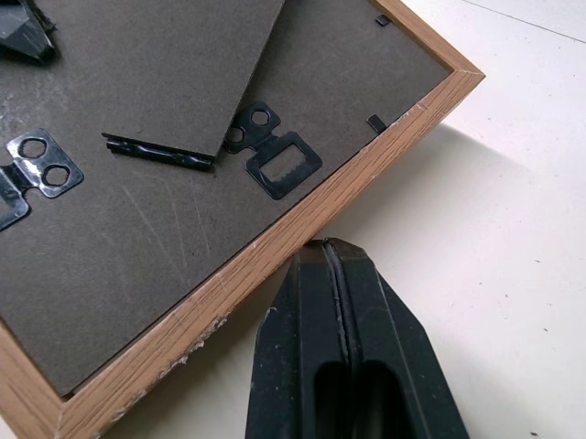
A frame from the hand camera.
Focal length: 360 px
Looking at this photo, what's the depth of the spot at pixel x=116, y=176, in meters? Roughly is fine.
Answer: ~0.10 meters
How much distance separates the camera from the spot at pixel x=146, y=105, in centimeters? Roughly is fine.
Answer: ~11 centimeters
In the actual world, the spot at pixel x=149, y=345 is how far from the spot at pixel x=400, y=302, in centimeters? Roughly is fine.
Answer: ~6 centimeters
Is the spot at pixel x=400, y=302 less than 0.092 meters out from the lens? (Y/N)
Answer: Y
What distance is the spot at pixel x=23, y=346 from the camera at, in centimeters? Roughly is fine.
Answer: ~8 centimeters
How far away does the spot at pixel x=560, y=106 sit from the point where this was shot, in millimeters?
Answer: ~169 millimeters
